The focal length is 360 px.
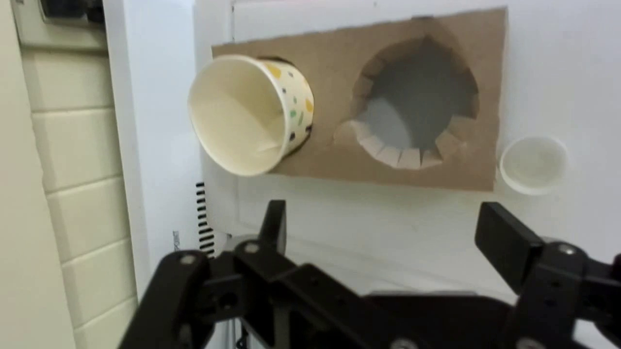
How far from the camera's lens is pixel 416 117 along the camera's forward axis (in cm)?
30.1

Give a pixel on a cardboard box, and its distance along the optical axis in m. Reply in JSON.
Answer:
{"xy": [332, 97], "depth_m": 0.256}

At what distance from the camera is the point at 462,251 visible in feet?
1.028

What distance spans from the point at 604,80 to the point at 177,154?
405 mm

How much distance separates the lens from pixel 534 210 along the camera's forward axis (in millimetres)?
277

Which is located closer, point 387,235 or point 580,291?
point 580,291

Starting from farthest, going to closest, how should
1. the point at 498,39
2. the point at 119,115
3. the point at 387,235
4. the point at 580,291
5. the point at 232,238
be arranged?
1. the point at 232,238
2. the point at 119,115
3. the point at 387,235
4. the point at 498,39
5. the point at 580,291

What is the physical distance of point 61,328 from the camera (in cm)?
39.1

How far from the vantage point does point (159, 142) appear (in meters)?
0.410

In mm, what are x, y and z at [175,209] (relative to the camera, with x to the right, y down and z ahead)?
(-170, 42, 439)

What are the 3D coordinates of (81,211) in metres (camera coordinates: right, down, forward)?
(-0.262, 0.040, 0.403)

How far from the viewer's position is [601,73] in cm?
23.7

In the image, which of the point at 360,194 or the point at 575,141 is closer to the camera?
the point at 575,141

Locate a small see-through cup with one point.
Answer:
[533, 166]

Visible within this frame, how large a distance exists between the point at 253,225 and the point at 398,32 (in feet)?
0.916

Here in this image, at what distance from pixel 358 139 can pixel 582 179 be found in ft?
0.540

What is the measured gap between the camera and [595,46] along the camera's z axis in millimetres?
236

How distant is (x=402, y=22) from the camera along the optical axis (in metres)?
0.223

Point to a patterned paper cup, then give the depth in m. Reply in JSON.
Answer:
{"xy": [237, 117], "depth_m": 0.289}

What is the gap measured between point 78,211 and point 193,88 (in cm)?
24.7
